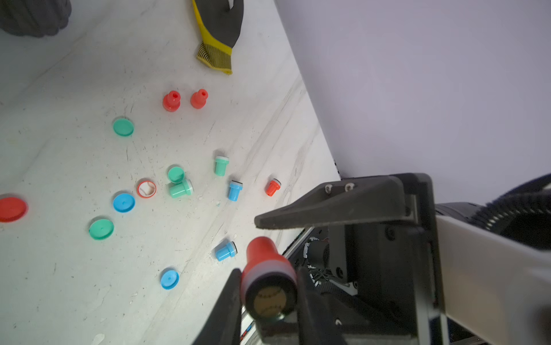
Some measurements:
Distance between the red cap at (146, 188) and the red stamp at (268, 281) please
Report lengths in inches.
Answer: approx. 11.6 inches
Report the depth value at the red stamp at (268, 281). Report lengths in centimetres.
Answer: approx. 8.2 centimetres
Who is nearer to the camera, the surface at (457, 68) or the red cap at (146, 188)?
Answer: the red cap at (146, 188)
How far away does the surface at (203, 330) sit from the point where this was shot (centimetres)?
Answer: approx. 6.1 centimetres
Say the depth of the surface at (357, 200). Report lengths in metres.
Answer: approx. 0.107 metres
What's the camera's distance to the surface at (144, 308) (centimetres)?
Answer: approx. 29.0 centimetres
